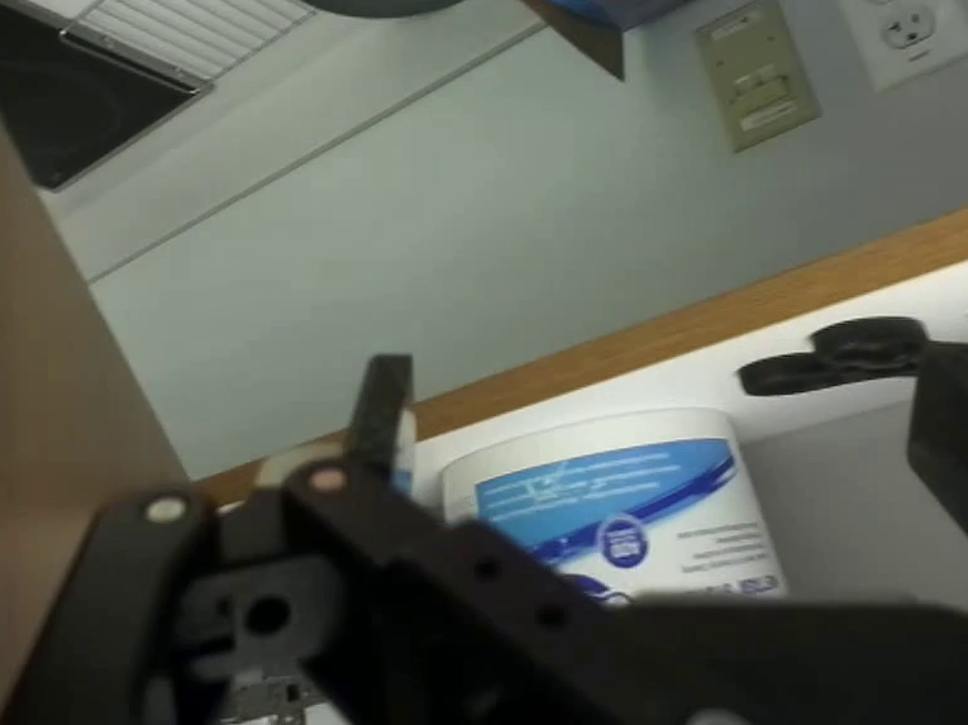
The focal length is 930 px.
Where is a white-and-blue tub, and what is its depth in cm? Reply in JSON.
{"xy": [624, 509], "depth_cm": 43.5}
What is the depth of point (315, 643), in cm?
11.6
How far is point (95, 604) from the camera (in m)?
0.094
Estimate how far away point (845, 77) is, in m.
0.674
